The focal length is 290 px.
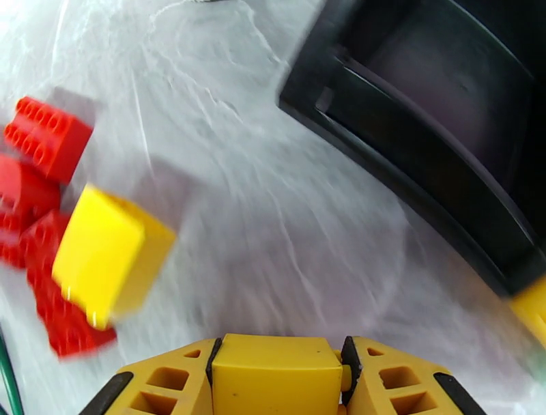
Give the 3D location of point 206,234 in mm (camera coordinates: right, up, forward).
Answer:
(-30, -10, 114)

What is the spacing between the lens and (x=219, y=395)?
0.197 ft

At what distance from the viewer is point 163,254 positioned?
0.343 feet

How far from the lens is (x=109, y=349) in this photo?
107mm

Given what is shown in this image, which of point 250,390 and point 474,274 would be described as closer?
point 250,390

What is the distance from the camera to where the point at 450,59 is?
0.403 feet

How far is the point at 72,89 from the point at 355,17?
0.520ft

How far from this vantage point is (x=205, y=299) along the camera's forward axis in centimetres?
11.0

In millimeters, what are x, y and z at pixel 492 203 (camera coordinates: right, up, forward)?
(68, 2, 72)

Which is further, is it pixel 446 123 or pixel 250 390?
pixel 446 123

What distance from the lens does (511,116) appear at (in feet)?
0.391

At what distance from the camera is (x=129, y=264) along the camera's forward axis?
81 mm

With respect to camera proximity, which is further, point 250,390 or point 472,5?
point 472,5

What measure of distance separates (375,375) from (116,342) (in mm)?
113

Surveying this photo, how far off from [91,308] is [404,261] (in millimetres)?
123

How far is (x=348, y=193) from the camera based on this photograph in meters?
0.116

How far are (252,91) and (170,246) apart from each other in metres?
0.075

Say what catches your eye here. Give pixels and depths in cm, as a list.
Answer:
- black bin (437,130): 7.3 cm
- grey counter (307,226): 11.4 cm
- loose yellow brick (109,256): 8.1 cm
